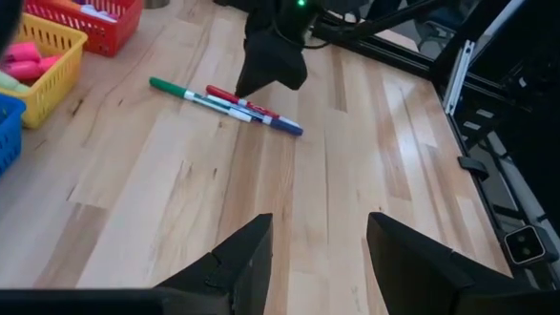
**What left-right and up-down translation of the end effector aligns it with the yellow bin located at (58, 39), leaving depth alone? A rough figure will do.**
Left: 27 centimetres; up: 8 centimetres.

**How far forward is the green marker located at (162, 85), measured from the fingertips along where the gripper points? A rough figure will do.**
31 centimetres.

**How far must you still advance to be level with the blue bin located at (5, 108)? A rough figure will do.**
16 centimetres.

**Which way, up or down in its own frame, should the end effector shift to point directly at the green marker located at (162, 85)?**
Up.

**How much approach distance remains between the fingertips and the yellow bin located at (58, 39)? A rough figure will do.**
26 centimetres.

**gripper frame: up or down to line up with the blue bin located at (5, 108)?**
Up.

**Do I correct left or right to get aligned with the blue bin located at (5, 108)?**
Left.

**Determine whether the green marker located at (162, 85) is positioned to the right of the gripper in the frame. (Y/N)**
N.

